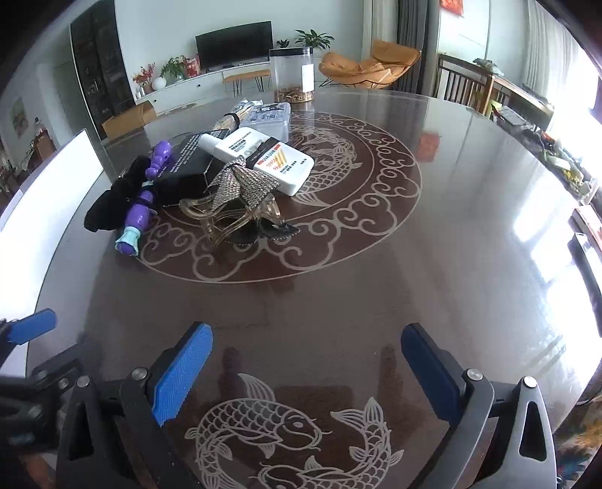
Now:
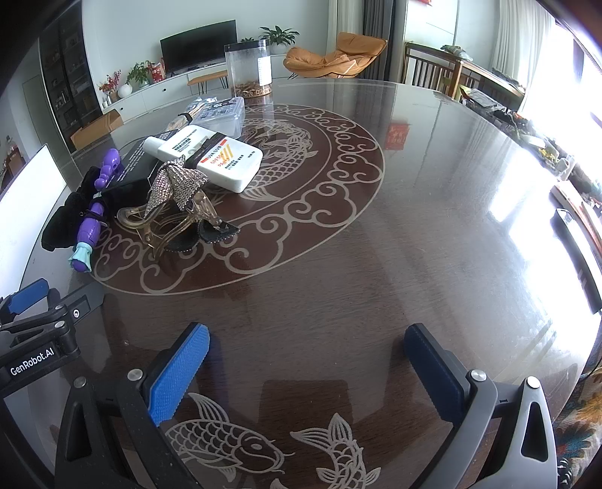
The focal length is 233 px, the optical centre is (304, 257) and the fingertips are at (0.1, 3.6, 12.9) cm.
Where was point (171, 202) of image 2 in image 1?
[238, 199]
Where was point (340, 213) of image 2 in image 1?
[383, 223]
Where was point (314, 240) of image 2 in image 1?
[360, 246]
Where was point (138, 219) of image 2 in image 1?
[198, 210]
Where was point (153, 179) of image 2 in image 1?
[213, 175]
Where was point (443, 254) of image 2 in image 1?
[466, 269]
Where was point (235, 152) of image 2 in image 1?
[288, 157]
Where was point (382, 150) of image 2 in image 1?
[419, 166]
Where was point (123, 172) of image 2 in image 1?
[176, 165]
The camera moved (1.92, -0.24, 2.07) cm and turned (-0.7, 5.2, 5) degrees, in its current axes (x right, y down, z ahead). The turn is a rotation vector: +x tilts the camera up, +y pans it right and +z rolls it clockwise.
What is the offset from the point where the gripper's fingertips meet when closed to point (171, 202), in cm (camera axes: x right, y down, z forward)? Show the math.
Match in image 1: (238, 199)
Lens distortion: too large to triangulate
Depth ~ 18.0 cm
Right of the camera ~ -11.9 cm
Down from the camera ~ -5.0 cm
From the fingertips = (right, down, depth) - fingertips = (-11.9, -5.0, 18.0) - (0.1, 3.6, 12.9) = (-12.0, -8.6, 5.1) cm
Between the fingers? no
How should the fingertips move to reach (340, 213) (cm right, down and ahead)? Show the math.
Match in image 1: (383, 223)
Lens distortion: too large to triangulate
Depth ~ 17.6 cm
Right of the camera = (x - centre x) * depth / focal length = (340 - 304) * 17.6 / 233 = 2.7 cm
Down from the camera = (y - centre y) * depth / focal length = (213 - 257) * 17.6 / 233 = -3.3 cm
From the fingertips = (right, down, depth) - fingertips = (2.7, -3.3, 17.6) - (0.1, 3.6, 12.9) = (2.6, -6.9, 4.7) cm
Between the fingers? no
